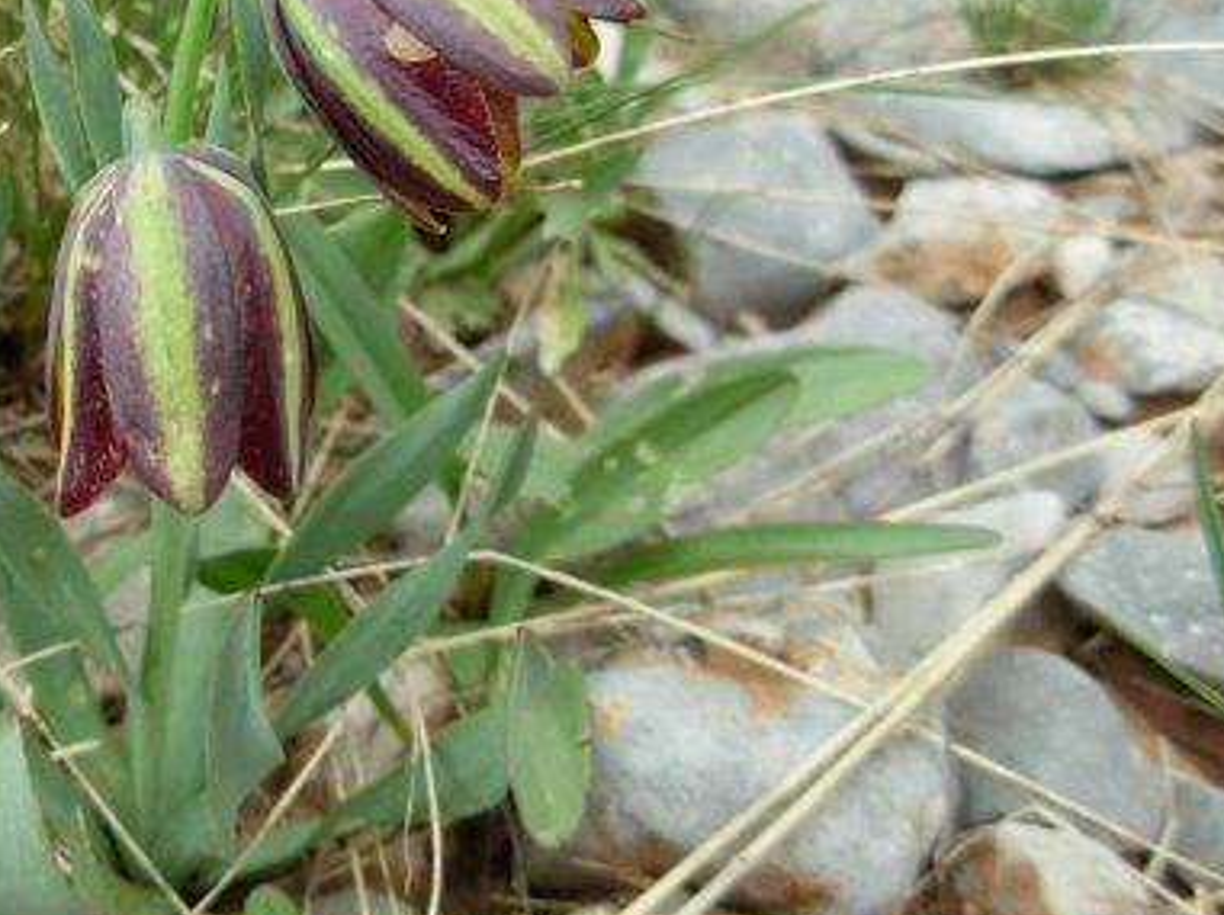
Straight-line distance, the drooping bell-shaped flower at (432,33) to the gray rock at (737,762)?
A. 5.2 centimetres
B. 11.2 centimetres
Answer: B
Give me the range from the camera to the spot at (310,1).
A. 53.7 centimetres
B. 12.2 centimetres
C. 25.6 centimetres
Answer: C
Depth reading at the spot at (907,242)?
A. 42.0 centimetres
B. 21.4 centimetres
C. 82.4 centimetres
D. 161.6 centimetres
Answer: A
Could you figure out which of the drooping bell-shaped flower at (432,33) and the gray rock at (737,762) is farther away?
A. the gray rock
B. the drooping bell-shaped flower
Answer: A
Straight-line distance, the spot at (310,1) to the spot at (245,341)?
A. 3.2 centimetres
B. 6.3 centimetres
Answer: A
